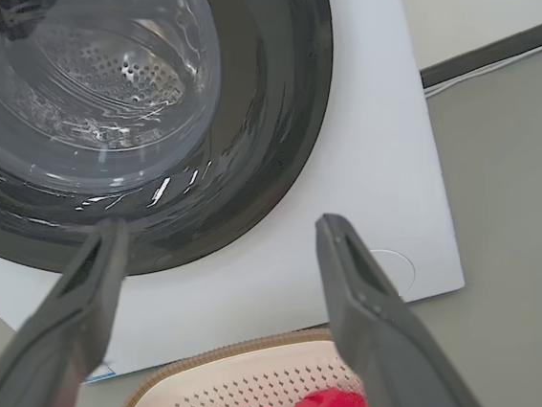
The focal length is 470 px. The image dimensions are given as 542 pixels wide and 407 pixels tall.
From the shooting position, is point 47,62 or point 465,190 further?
point 465,190

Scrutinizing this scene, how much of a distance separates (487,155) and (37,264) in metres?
0.756

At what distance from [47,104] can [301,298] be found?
41.5cm

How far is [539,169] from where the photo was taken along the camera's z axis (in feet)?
2.634

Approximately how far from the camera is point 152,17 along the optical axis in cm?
45.4

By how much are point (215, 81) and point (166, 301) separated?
1.069ft

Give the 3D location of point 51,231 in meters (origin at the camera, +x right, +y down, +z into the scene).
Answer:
(-0.259, 0.032, 0.530)

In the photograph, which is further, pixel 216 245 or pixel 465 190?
pixel 465 190

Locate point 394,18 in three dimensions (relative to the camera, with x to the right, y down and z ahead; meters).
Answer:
(0.112, -0.171, 0.444)

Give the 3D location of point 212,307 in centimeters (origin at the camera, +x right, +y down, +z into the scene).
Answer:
(-8.4, 14.6, 66.6)

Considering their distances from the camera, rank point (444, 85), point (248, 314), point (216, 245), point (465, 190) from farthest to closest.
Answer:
point (444, 85) > point (465, 190) > point (248, 314) > point (216, 245)

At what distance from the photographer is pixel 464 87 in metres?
1.085

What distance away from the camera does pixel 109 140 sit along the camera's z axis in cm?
52.3

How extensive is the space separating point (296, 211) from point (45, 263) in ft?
1.021

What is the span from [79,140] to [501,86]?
87.9 centimetres

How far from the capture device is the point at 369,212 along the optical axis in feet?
1.921

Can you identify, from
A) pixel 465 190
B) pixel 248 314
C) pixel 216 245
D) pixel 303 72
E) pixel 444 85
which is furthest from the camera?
pixel 444 85

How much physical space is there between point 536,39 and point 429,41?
9.81 inches

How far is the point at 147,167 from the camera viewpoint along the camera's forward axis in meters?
0.527

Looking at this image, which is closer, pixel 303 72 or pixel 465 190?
pixel 303 72

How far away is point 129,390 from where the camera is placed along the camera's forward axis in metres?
0.755

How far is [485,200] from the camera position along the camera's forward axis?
79.7cm

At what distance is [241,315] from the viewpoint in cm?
68.2
